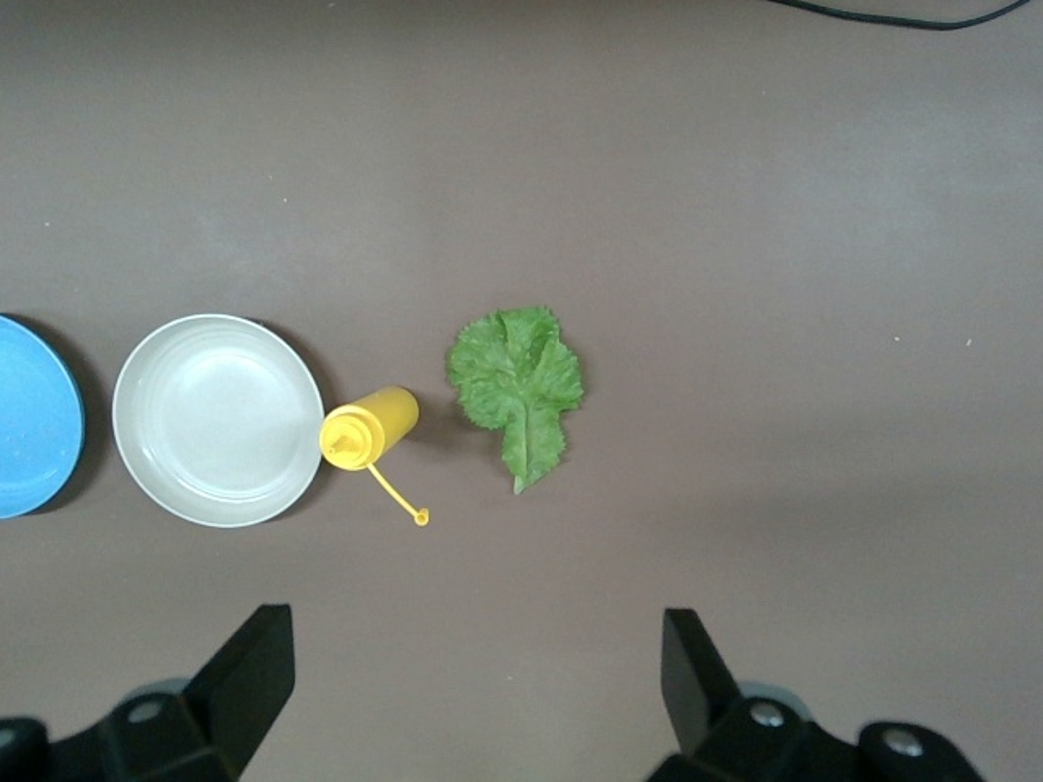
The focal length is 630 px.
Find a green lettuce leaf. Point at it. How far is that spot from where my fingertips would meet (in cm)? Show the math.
Where the fingertips would meet: pixel (483, 623), depth ≈ 16.4 cm
Green lettuce leaf: pixel (515, 378), depth ≈ 56.8 cm
Forward = object depth - fingertip depth = 56.8 - 16.4 = 40.4 cm
Right of the fingertips ≈ 0.2 cm
Down from the fingertips ≈ -7.3 cm
Straight-line distance = √(forward² + right² + down²) = √(40.4² + 0.2² + (-7.3)²) = 41.1 cm
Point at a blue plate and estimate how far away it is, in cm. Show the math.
Location: (41, 408)
Opposite edges: (42, 339), (42, 504)
Size in the image = 504 - 339 = 165 px
Real size ≈ 15.7 cm
Distance from the camera = focal length · real size / size in the image = 630 · 15.7 / 165 = 59.9 cm
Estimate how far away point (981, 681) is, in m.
0.61
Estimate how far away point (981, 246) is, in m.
0.56
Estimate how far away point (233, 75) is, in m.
0.56
